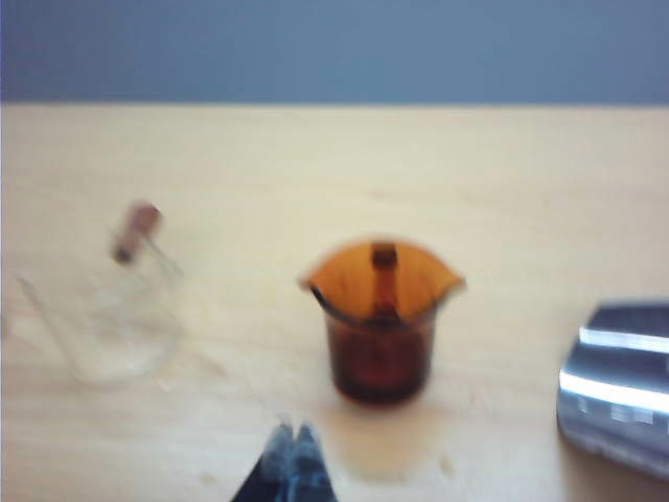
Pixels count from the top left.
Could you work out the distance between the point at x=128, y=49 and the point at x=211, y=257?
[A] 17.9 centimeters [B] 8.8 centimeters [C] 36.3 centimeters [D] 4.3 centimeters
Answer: [C] 36.3 centimeters
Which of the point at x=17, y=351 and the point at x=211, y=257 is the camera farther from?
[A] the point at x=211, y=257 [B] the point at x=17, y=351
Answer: [A] the point at x=211, y=257
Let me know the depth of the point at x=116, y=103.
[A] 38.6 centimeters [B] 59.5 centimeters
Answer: [B] 59.5 centimeters
